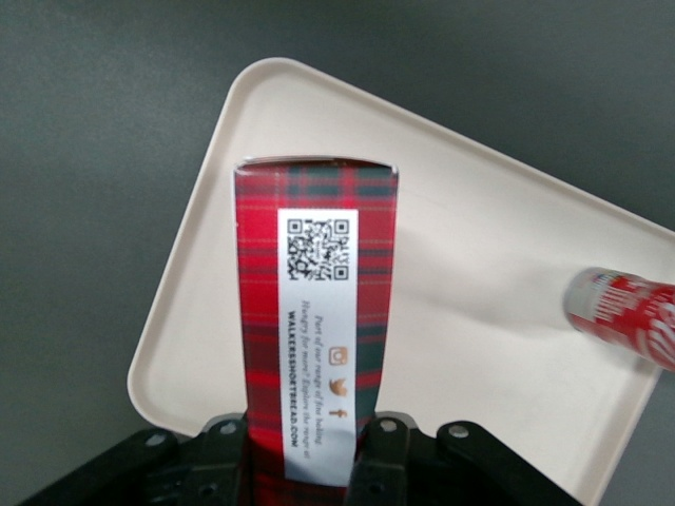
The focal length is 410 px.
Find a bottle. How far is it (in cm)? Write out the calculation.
Pixel: (621, 312)
Edges: (616, 343), (633, 275)
Apparent size = sqrt((633 - 616)^2 + (343 - 275)^2) = 70 px
Actual size: about 4.6 cm
Distance from the camera = focal length * actual size / apparent size = 410 * 4.6 / 70 = 26.9 cm
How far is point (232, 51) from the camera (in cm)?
26.8
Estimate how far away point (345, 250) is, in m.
0.10
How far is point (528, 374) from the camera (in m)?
0.32
